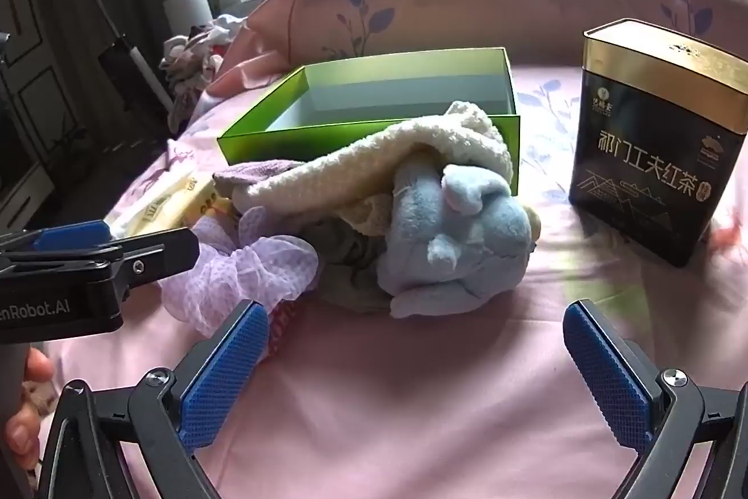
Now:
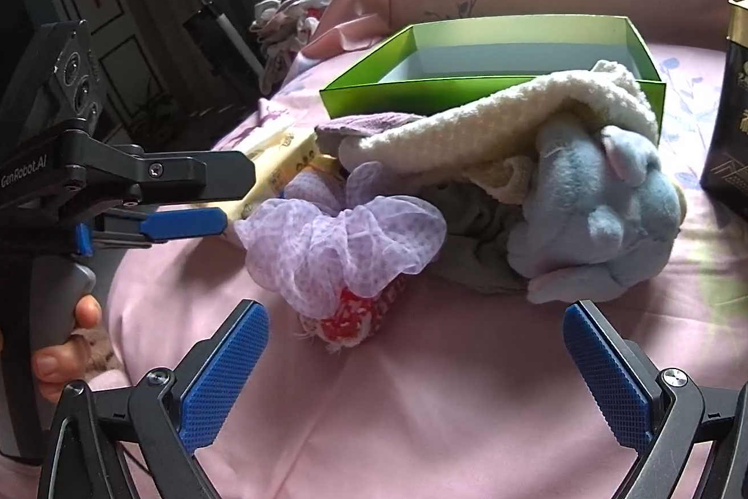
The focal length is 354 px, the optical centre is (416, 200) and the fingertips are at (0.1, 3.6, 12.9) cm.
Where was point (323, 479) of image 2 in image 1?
[247, 482]
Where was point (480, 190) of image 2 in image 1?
[348, 226]
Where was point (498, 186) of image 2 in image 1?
[361, 222]
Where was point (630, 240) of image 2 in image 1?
[474, 260]
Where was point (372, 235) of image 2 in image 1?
[257, 270]
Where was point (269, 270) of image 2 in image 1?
[180, 305]
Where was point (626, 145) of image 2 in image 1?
[457, 183]
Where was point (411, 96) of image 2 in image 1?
[294, 143]
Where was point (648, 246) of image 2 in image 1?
[497, 263]
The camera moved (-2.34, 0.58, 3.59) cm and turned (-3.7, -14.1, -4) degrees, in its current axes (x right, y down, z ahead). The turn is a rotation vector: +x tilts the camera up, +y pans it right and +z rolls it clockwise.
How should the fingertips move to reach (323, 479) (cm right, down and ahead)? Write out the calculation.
Match in image 1: (247, 482)
Lens distortion: too large to triangulate
Depth by eye: about 13.3 cm
Right of the camera: about -4.7 cm
Down from the camera: about 14.1 cm
From the fingertips = (right, down, depth) - fingertips = (-4.7, 14.1, 13.3) - (0.1, 3.6, 12.9) = (-4.8, 10.5, 0.4) cm
Between the fingers? no
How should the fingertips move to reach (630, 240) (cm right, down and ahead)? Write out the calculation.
Match in image 1: (474, 260)
Lens distortion: too large to triangulate
Depth by eye: about 13.8 cm
Right of the camera: about 9.6 cm
Down from the camera: about 1.8 cm
From the fingertips = (right, down, depth) - fingertips = (9.6, 1.8, 13.8) - (0.1, 3.6, 12.9) = (9.5, -1.8, 0.9) cm
Between the fingers? no
